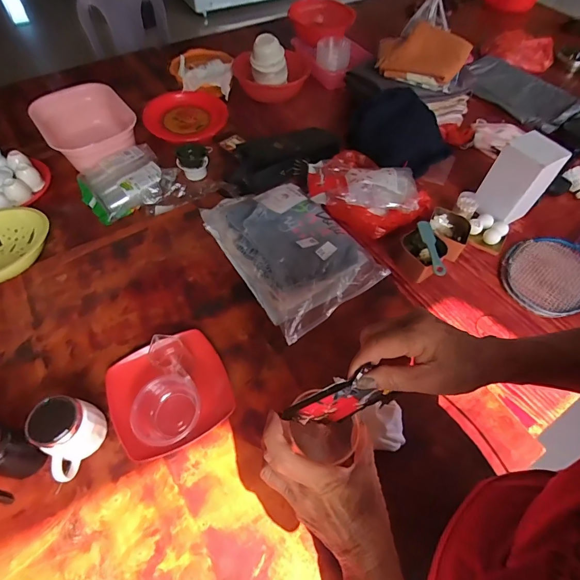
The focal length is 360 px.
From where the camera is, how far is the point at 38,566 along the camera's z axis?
0.541 meters

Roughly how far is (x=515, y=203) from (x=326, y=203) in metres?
0.461

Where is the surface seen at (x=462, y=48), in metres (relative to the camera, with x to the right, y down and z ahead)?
(0.546, -0.763, 1.152)

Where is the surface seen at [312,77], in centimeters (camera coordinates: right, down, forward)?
(7.9, -73.1, 125.4)

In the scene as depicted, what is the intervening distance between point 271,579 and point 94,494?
1.023ft

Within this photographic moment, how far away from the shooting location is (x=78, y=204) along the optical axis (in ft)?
3.091

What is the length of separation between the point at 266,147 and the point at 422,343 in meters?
0.803

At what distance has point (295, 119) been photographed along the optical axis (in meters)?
1.203

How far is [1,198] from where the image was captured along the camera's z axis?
0.933 metres

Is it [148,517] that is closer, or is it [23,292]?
[148,517]

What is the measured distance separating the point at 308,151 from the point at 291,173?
0.073m

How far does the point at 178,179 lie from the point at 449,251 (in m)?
0.725

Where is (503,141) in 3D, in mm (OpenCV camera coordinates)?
(636, -442, 1085)

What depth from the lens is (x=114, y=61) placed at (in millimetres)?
1343

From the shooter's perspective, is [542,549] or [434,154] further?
[434,154]

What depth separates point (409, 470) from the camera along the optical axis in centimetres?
63.1

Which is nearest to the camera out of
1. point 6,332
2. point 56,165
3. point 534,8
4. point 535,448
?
point 535,448

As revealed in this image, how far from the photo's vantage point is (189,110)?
3.680 feet

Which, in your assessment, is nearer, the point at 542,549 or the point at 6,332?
the point at 542,549

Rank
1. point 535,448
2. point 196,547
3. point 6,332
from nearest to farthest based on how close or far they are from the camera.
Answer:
point 196,547, point 535,448, point 6,332

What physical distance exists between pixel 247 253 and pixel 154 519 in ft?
1.689

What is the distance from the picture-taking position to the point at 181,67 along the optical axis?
3.984 ft

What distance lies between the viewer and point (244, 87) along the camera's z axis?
45.75 inches
